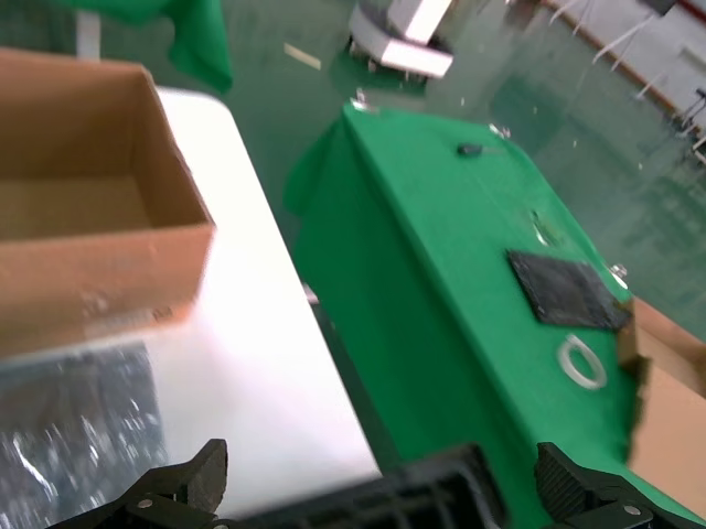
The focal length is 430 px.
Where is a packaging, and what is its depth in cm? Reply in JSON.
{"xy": [106, 226], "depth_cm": 51.9}
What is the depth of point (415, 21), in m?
2.676
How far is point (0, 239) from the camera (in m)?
0.458
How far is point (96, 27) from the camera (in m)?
1.199
